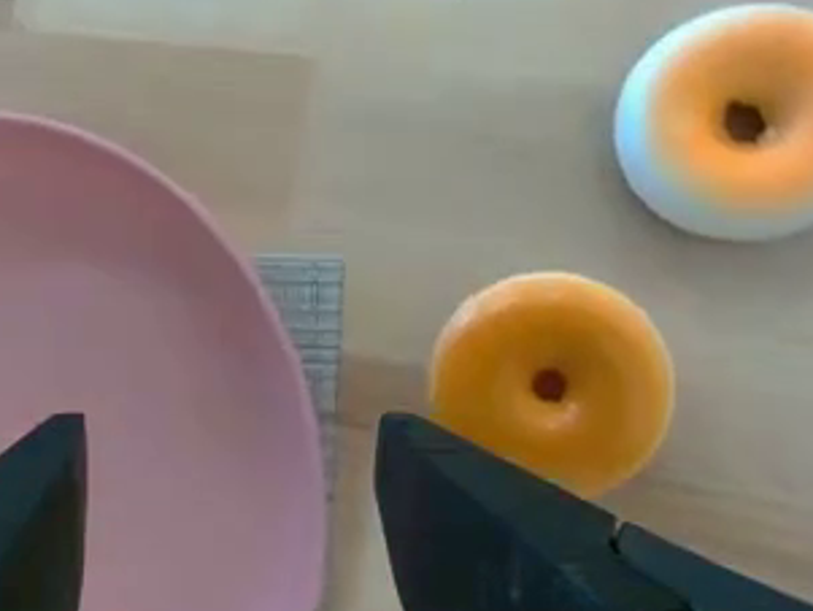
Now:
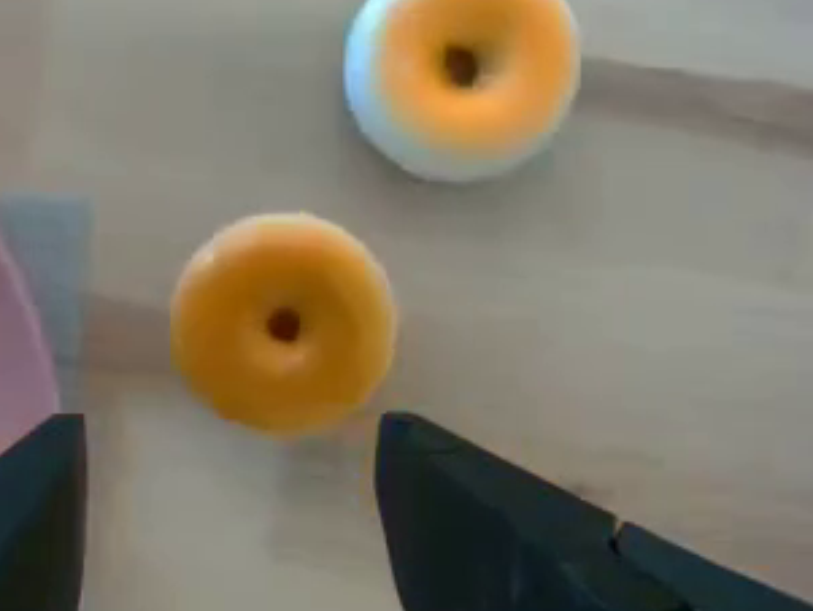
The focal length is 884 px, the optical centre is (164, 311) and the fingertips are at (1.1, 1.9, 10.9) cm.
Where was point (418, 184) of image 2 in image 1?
[700, 244]
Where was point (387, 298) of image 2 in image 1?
[663, 360]
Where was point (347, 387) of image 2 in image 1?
[619, 452]
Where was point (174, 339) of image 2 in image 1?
[433, 396]
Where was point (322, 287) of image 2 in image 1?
[589, 347]
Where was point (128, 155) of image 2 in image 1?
[388, 218]
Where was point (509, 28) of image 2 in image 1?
[803, 82]
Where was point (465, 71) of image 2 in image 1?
[750, 127]
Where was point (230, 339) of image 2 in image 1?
[492, 398]
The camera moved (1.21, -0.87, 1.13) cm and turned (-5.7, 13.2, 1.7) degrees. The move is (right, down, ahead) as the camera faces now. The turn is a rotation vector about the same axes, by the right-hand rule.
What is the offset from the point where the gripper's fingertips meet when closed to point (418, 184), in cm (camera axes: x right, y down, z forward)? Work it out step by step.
In image 1: (700, 244)
Lens distortion: small, but the shift is too small to rely on once the turn is undone
Depth by eye ≈ 20.5 cm
Right of the camera = (x − centre x) × depth / focal length = (418 − 164) × 20.5 / 884 = 5.9 cm
Down from the camera = (y − centre y) × depth / focal length = (184 − 311) × 20.5 / 884 = -2.9 cm
Offset = (right, down, depth) − fingertips = (5.9, -2.9, 20.5) − (1.1, 1.9, 10.9) = (4.8, -4.8, 9.6) cm
Between the fingers? no
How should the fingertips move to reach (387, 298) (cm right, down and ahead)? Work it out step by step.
In image 1: (663, 360)
Lens distortion: small
Without the rotation = (663, 360) rotated by (5.7, -13.2, -1.7) degrees = (421, 261)
Parallax in y = 261 − 298 = -37 px
Pixels from centre = 261 − 311 = -50 px
Depth = (focal length × move down − pixels from centre × move ahead) / parallax = (884 × (-0.87) − (-50) × 1.13) / (-37) = (-769.08 − (-56.5)) / (-37) = -712.58 / (-37) = 19.3 cm
Right of the camera = (x − centre x) × depth / focal length = (387 − 164) × 19.3 / 884 = 4.9 cm
Down from the camera = (y − centre y) × depth / focal length = (298 − 311) × 19.3 / 884 = -0.3 cm
Offset = (right, down, depth) − fingertips = (4.9, -0.3, 19.3) − (1.1, 1.9, 10.9) = (3.8, -2.2, 8.4) cm
Between the fingers? no
